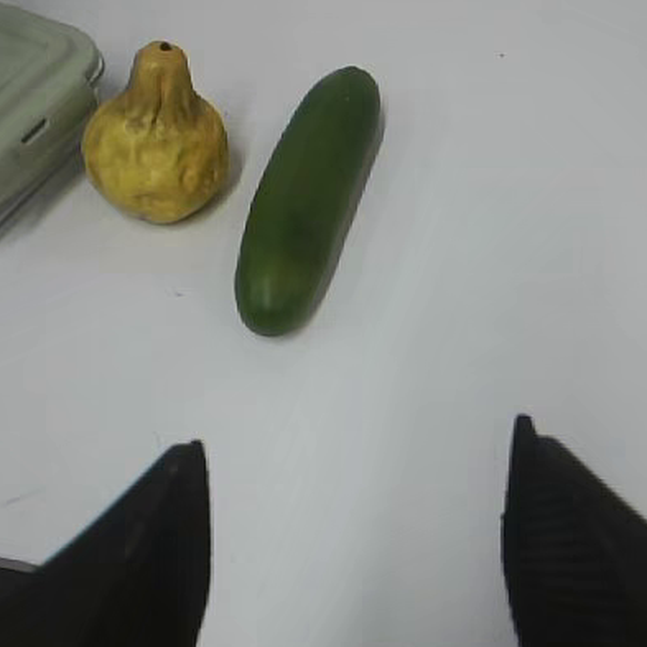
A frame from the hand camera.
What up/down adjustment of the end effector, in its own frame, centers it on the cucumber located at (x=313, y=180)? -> 30 mm down
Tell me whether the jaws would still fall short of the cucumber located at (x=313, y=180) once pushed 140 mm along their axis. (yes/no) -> yes
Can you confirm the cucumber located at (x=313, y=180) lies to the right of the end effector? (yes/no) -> no
